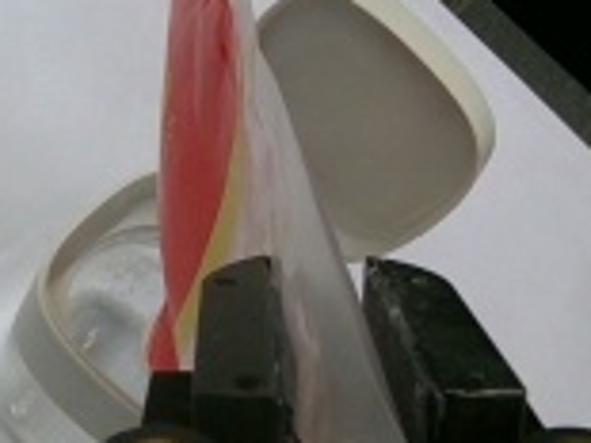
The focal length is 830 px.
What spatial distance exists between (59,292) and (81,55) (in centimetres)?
18.9

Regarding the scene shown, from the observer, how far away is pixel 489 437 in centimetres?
8.0

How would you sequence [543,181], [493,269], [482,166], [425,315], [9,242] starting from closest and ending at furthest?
1. [425,315]
2. [482,166]
3. [9,242]
4. [493,269]
5. [543,181]

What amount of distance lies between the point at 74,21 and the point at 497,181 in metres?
0.239

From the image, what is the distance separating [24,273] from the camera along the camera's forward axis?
0.327 m

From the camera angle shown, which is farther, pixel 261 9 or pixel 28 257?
pixel 261 9

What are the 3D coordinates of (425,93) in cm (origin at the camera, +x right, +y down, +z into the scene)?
(3.2, -3.2, 21.7)

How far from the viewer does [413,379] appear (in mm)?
85

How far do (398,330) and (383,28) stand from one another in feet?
0.438

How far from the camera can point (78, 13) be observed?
1.296 ft

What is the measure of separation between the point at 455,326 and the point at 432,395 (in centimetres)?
1.5

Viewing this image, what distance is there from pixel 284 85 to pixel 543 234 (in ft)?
0.887

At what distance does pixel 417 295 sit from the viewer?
0.102m

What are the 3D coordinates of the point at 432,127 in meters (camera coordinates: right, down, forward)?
(0.035, -0.023, 0.221)

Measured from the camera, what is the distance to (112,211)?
0.247 m

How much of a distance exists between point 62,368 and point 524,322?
0.922 ft

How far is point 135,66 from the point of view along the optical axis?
0.396 metres

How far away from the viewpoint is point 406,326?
0.306ft

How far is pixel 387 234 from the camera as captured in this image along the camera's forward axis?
9.93 inches

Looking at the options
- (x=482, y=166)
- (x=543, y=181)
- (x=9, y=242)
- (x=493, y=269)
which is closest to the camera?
(x=482, y=166)

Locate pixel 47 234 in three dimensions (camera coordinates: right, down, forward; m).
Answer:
(-0.103, 0.006, 0.339)

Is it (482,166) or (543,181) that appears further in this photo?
(543,181)
